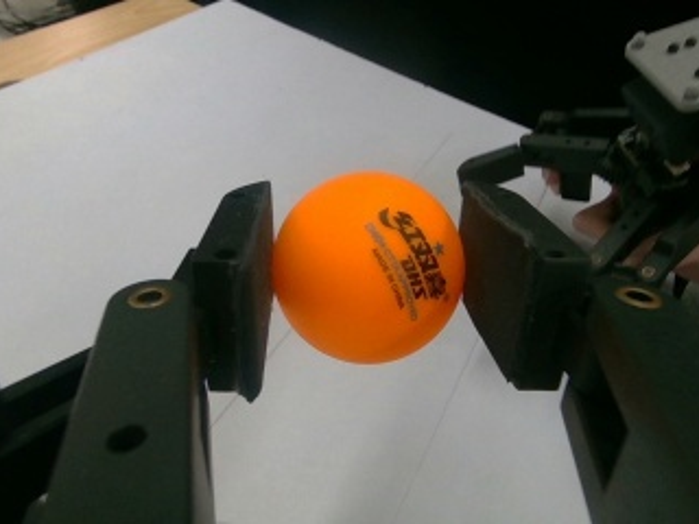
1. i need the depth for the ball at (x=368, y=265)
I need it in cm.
9.8
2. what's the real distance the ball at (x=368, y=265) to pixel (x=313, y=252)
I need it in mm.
12
